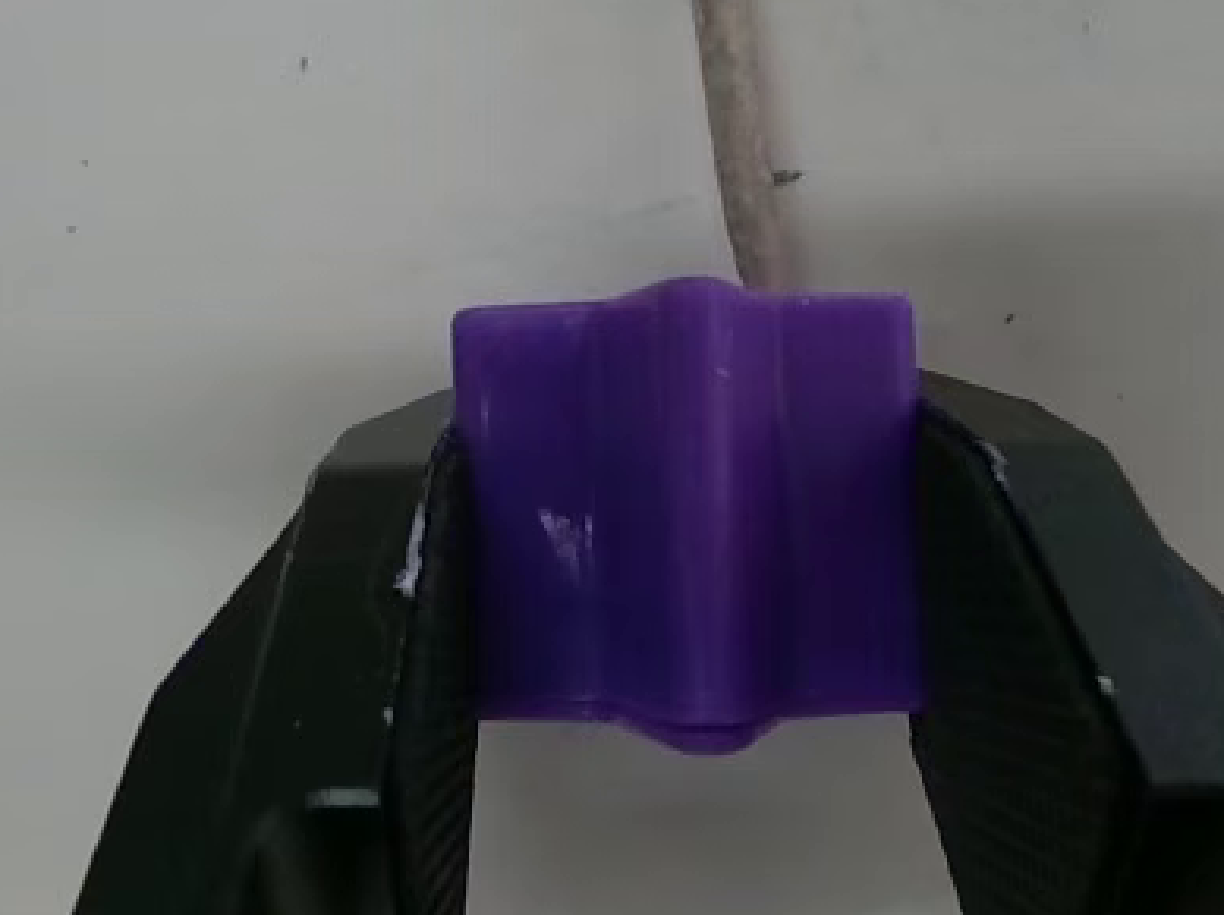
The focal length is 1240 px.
Question: what depth is the ridged purple plastic block at
Report lengths in cm. Just the number.
Answer: 7.7

Question: will need to grip the ridged purple plastic block, how wide is it
Report lengths in cm. Just the number.
Answer: 2.9

